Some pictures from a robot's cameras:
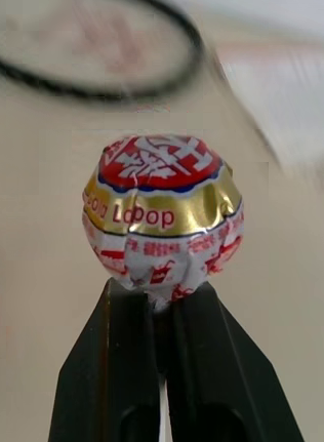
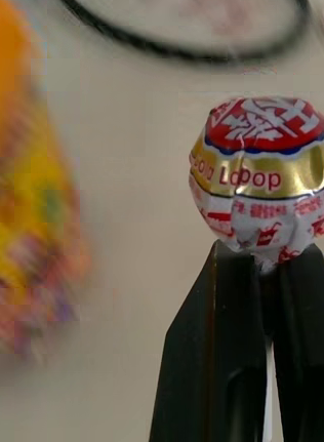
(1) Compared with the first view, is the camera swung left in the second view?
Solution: yes
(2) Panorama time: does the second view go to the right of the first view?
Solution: no
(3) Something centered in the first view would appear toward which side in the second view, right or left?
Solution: right
